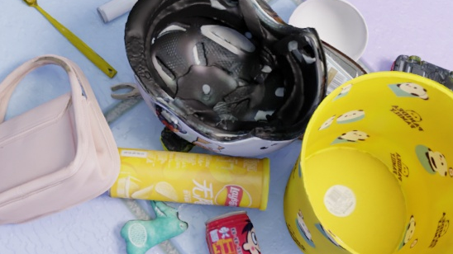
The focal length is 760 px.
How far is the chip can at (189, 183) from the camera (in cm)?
102.2
